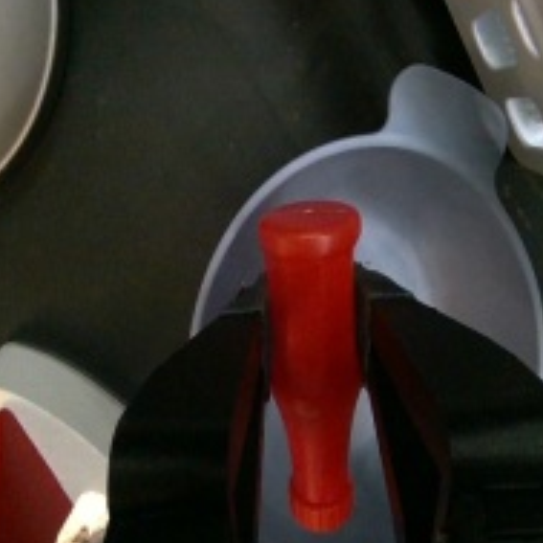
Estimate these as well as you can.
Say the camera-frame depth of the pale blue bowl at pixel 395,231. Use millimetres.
193
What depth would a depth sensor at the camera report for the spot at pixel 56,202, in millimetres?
200
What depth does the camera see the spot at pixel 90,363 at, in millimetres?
208
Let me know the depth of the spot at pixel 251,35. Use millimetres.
191
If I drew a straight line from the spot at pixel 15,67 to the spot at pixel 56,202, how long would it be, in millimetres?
44
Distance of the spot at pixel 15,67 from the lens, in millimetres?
176
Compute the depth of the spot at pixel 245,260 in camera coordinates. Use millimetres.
169
